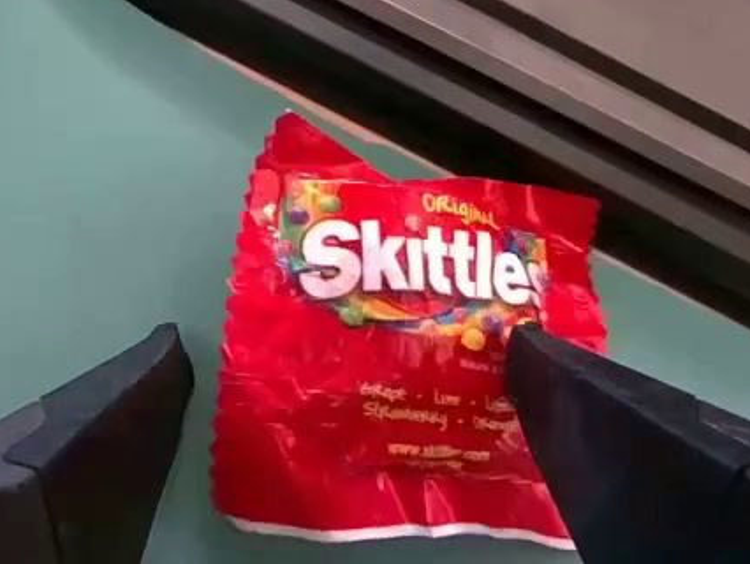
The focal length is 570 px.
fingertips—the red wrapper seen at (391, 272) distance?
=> It's 0.017 m.
